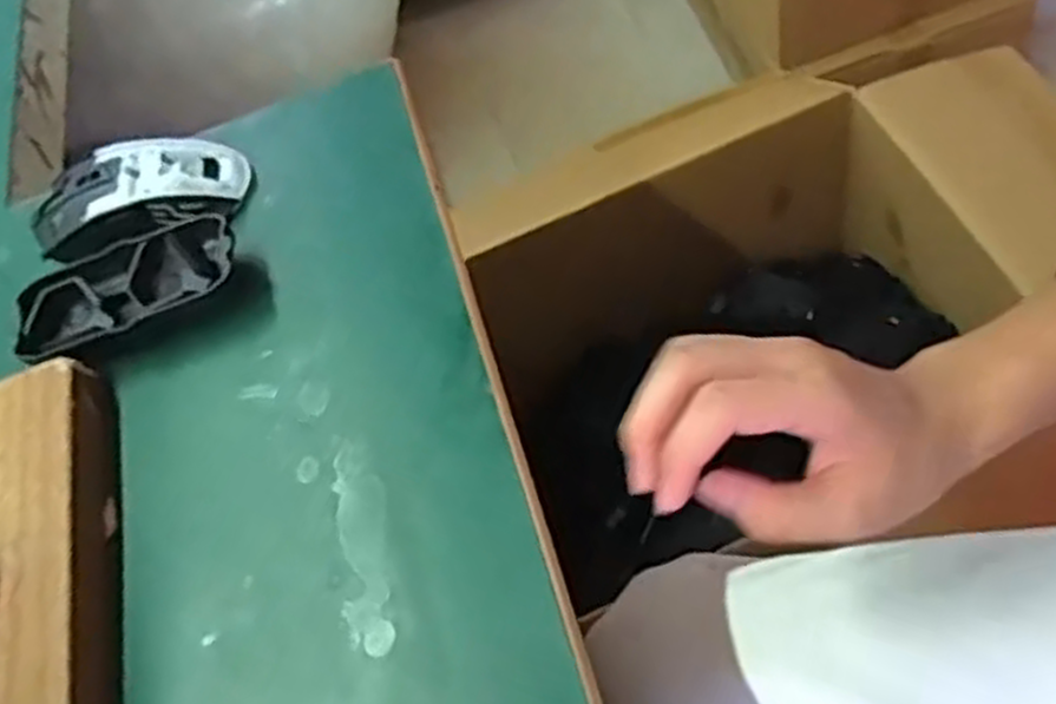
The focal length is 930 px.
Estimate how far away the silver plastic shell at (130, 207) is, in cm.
51.0
